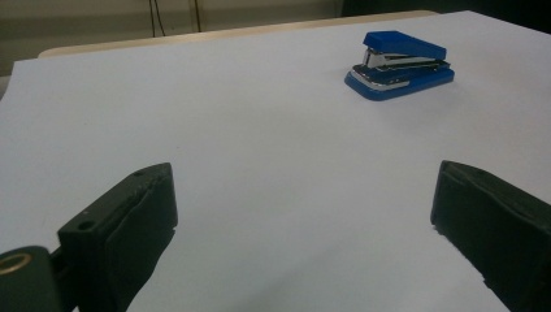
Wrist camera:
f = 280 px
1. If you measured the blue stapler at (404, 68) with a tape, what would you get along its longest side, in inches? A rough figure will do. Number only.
5
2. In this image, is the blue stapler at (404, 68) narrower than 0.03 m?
No.
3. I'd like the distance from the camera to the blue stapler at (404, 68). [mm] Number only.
308
